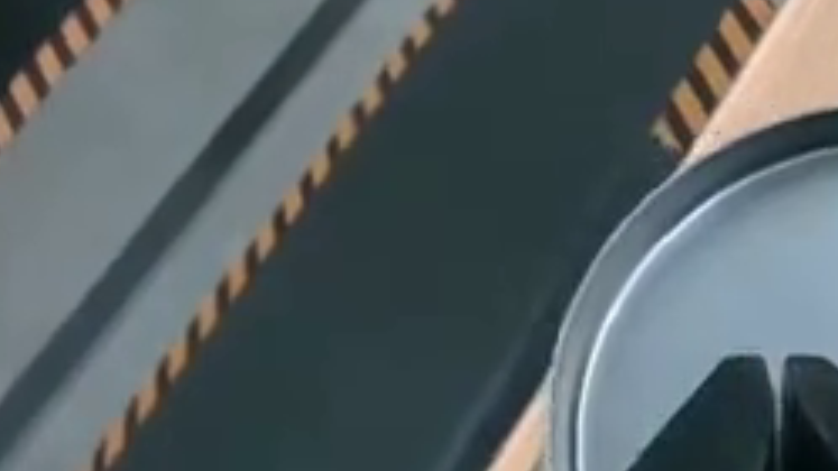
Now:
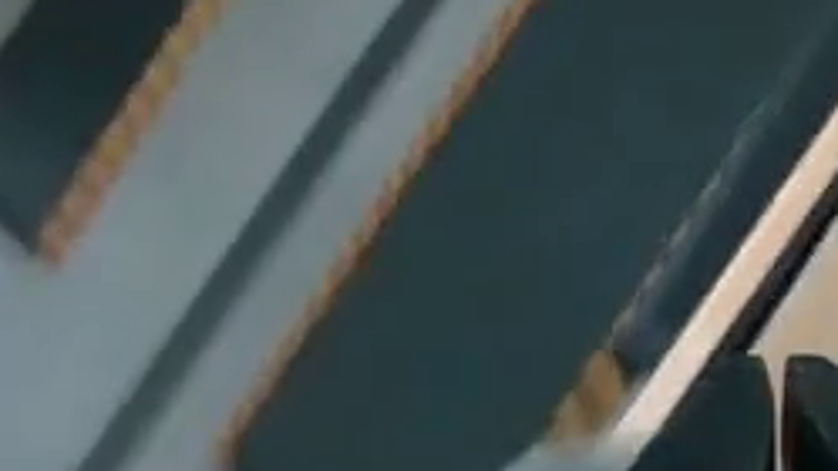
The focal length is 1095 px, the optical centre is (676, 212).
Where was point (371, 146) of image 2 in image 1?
[66, 424]
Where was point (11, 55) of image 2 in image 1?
out of view
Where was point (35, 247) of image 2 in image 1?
out of view
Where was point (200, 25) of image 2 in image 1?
out of view
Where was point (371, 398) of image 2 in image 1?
out of view
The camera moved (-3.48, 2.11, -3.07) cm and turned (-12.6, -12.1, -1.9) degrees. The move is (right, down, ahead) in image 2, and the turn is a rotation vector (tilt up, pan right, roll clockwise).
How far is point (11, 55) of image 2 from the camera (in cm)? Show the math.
In image 1: out of view, so can't triangulate
Estimated depth ≈ 202.9 cm
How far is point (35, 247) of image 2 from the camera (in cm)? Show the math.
In image 1: out of view, so can't triangulate
Estimated depth ≈ 183.5 cm
